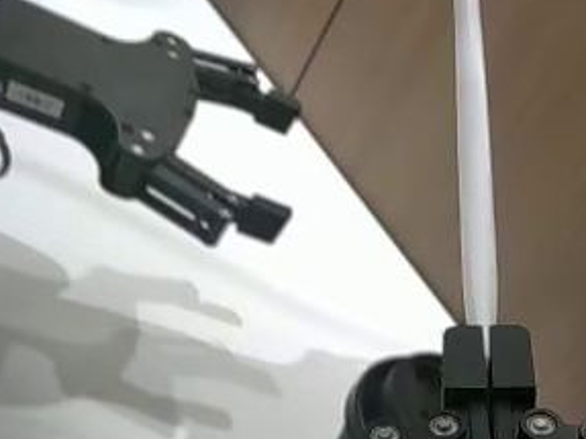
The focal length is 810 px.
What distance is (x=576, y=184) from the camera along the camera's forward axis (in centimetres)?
50.8

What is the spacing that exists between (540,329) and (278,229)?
0.824 ft

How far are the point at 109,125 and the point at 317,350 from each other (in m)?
0.209

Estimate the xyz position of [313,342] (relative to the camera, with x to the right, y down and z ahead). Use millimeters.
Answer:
(14, 75, 493)

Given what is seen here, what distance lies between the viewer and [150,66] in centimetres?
37.0

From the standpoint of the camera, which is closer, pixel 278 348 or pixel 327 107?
pixel 278 348

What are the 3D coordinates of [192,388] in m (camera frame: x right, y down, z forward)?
(-0.049, 0.086, 0.422)

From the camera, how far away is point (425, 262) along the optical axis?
0.623m

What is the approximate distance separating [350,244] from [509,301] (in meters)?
0.128

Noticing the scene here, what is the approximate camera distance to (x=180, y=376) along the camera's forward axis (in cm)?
42.6

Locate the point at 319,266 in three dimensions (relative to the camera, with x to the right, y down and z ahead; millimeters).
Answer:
(20, 33, 563)

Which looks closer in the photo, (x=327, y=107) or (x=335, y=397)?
(x=335, y=397)

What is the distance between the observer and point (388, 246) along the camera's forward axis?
62.8 cm

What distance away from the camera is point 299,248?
57.2cm

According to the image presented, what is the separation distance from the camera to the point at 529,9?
561mm

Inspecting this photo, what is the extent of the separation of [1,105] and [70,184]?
0.188m

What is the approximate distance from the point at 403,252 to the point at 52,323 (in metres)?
0.300

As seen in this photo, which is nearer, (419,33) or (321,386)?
(321,386)

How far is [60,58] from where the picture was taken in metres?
0.342

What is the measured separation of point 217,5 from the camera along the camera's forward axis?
102.4 cm

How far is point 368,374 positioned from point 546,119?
11.30 inches
